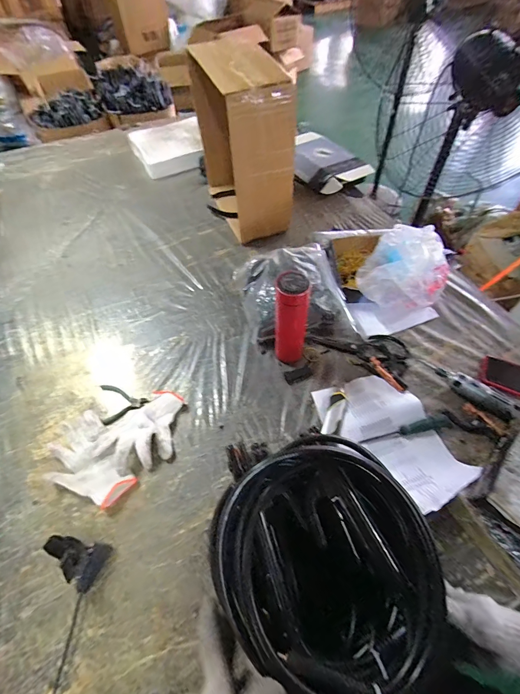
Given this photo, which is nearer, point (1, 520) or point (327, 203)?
point (1, 520)

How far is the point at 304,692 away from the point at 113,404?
23.28 inches

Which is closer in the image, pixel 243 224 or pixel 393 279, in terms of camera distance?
pixel 393 279

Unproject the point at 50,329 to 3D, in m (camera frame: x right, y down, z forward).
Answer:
(-0.545, -0.046, 0.849)

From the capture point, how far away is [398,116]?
171.9 cm

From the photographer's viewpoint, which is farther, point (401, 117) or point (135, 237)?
point (401, 117)

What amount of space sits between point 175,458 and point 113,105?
2134 millimetres

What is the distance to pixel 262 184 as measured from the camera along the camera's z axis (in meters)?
0.865

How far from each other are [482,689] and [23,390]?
925 mm

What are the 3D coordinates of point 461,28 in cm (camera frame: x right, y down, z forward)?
(79.1, -125.1, 128.0)

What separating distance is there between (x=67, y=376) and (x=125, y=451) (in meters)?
0.280

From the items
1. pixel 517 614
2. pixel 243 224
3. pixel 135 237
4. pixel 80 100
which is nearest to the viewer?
pixel 517 614

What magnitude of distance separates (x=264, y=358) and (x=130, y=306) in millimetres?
403

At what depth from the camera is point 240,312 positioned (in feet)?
2.803

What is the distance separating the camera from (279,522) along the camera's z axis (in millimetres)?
362

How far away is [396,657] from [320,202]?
1130mm

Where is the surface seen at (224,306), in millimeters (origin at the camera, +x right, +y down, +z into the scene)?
(-95, -107, 872)

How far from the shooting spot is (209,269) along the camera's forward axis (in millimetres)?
951

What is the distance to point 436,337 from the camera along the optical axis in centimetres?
80.4

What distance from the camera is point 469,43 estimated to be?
87.3 centimetres

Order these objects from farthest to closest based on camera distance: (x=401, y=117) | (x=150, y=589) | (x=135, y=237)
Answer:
(x=401, y=117)
(x=135, y=237)
(x=150, y=589)

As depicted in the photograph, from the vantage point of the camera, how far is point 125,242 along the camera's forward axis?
1.040 m

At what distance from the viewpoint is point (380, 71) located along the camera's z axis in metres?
1.949
